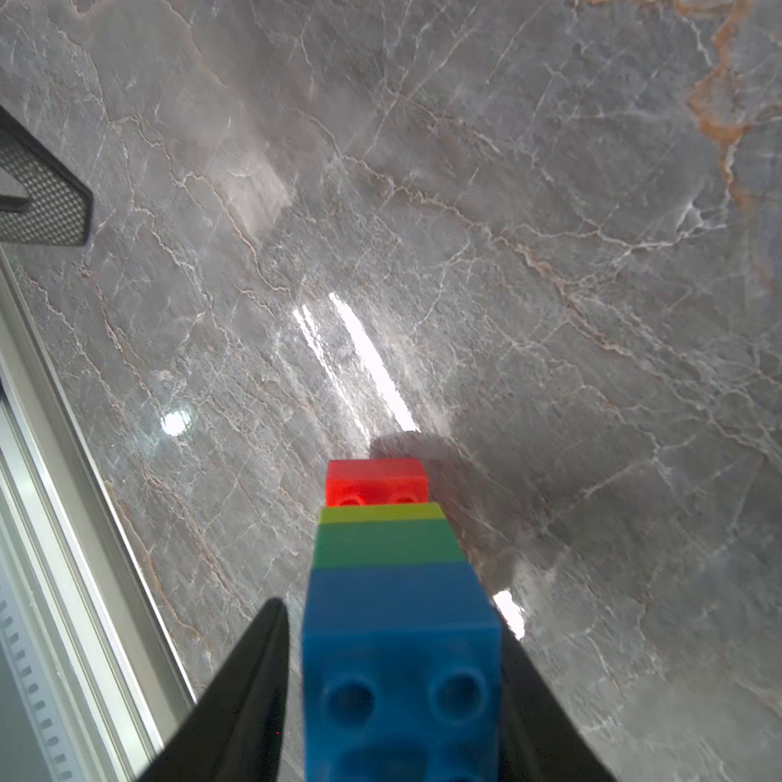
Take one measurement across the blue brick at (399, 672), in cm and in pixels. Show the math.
Physical size ~ 3.2 cm
Edge pixels: (303, 672), (499, 672)
Size in pixels = 499 - 303 = 196 px
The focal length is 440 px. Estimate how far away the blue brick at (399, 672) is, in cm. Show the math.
Depth = focal length * physical size / size in pixels = 440 * 3.2 / 196 = 7.2 cm
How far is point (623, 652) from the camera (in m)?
0.130
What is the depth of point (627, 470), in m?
0.125
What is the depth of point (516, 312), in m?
0.134
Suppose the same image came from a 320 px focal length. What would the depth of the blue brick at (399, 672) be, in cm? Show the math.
Depth = focal length * physical size / size in pixels = 320 * 3.2 / 196 = 5.2 cm
